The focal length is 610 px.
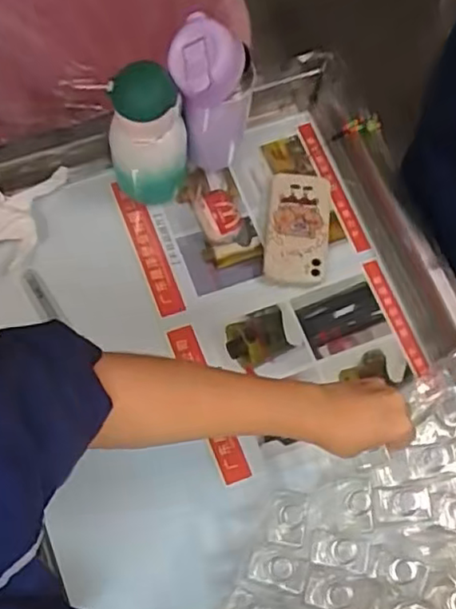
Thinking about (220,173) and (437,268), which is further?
(220,173)

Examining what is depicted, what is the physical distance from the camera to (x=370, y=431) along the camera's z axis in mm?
528

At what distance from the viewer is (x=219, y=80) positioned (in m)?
0.70

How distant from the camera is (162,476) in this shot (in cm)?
67.8

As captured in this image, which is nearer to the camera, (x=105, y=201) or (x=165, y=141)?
(x=165, y=141)

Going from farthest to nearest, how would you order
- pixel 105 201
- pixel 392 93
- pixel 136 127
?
pixel 392 93 > pixel 105 201 > pixel 136 127

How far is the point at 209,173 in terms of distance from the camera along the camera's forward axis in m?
0.87

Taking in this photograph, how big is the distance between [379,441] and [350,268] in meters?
0.33

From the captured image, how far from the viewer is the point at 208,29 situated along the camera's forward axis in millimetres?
720

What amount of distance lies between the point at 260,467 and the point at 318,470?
66mm

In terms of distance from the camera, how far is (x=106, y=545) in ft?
2.09

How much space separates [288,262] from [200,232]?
0.12m

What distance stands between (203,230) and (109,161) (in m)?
0.16

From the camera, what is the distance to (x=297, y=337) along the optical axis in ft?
2.52

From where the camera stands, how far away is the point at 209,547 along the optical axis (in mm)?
656

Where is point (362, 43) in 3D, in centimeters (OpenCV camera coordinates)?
(35.7, -68.9, 189.8)

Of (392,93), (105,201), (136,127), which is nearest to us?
(136,127)

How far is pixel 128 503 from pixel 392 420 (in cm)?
31.0

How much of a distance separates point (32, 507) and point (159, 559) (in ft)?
1.28

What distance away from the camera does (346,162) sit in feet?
2.85

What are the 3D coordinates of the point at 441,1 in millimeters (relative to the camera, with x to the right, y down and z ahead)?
(512, -717, 1738)

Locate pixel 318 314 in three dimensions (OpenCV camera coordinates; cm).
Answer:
(11.1, 1.8, 79.4)
